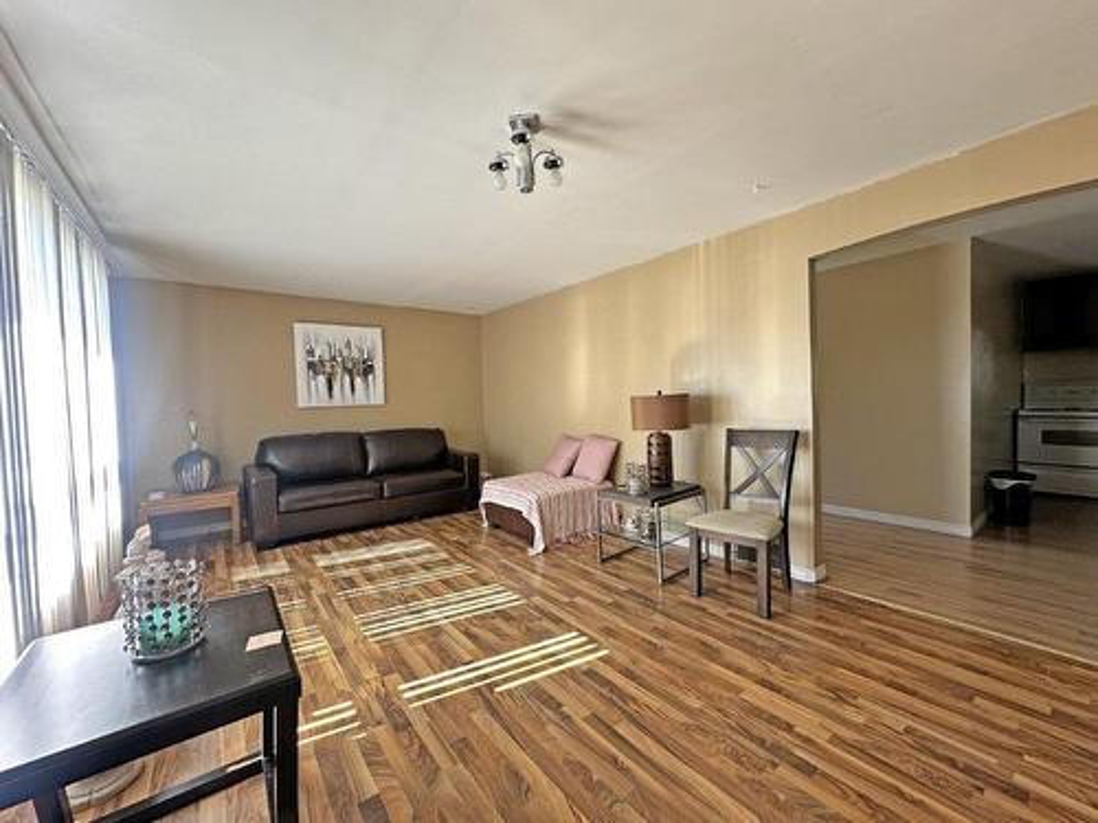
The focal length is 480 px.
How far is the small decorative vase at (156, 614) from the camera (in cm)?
129.1
